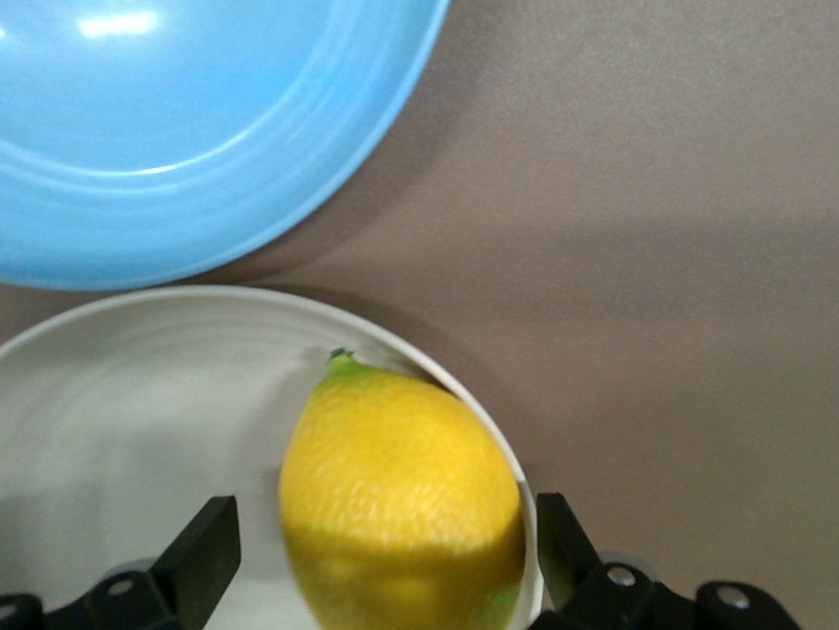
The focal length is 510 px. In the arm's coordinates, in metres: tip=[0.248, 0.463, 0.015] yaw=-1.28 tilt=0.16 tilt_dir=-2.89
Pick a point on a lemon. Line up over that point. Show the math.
Lemon: at (400, 505)
Going straight down, the gripper lands at: (389, 501)
Error right in the image ≈ 0.005 m
Error up in the image ≈ 0.025 m
Image right, in the arm's axes = (cos(yaw), sin(yaw)) = (cos(-1.28), sin(-1.28)) = (0.287, -0.958)
Image up, in the arm's axes = (-sin(yaw), cos(yaw)) = (0.958, 0.287)
Move = error right × image right + error up × image up = 0.005 × (0.287, -0.958) + 0.025 × (0.958, 0.287) = (0.025, 0.002) m
Target = tip + move = (0.248, 0.463) + (0.025, 0.002) = (0.273, 0.465) m
Distance to move = √(0.025² + 0.002²) = 0.025 m
Already lined up (within 0.02 m)? 0.025 ≥ 0.02, so no
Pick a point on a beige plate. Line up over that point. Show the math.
Beige plate: at (144, 407)
Going straight down, the gripper lands at: (389, 501)
Error right in the image ≈ -0.084 m
Error up in the image ≈ 0.027 m
Image right, in the arm's axes = (cos(yaw), sin(yaw)) = (cos(-1.28), sin(-1.28)) = (0.287, -0.958)
Image up, in the arm's axes = (-sin(yaw), cos(yaw)) = (0.958, 0.287)
Move = error right × image right + error up × image up = -0.084 × (0.287, -0.958) + 0.027 × (0.958, 0.287) = (0.002, 0.088) m
Target = tip + move = (0.248, 0.463) + (0.002, 0.088) = (0.250, 0.551) m
Distance to move = √(0.002² + 0.088²) = 0.088 m
Already lined up (within 0.02 m)? 0.088 ≥ 0.02, so no
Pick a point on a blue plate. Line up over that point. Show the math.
Blue plate: at (197, 130)
Going straight down, the gripper lands at: (389, 501)
Error right in the image ≈ -0.055 m
Error up in the image ≈ 0.116 m
Image right, in the arm's axes = (cos(yaw), sin(yaw)) = (cos(-1.28), sin(-1.28)) = (0.287, -0.958)
Image up, in the arm's axes = (-sin(yaw), cos(yaw)) = (0.958, 0.287)
Move = error right × image right + error up × image up = -0.055 × (0.287, -0.958) + 0.116 × (0.958, 0.287) = (0.095, 0.086) m
Target = tip + move = (0.248, 0.463) + (0.095, 0.086) = (0.343, 0.549) m
Distance to move = √(0.095² + 0.086²) = 0.128 m
Already lined up (within 0.02 m)? 0.128 ≥ 0.02, so no
